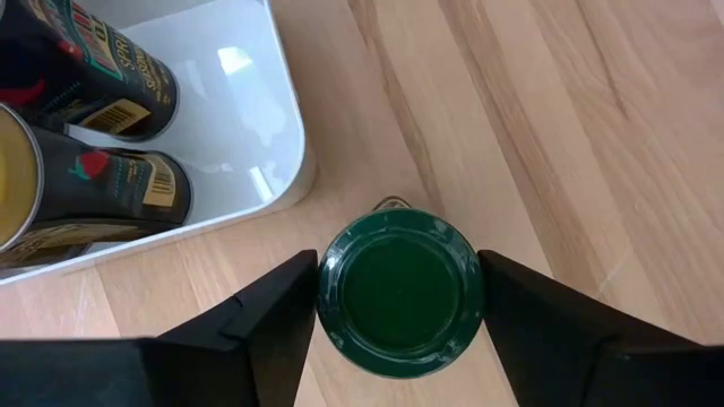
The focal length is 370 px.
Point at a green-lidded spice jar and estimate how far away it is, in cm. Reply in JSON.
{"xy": [398, 292], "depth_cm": 9.1}
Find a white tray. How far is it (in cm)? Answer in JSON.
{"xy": [289, 147], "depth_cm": 20.2}
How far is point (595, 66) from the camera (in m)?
0.202
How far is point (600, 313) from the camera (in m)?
0.066
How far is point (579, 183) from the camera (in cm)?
19.9
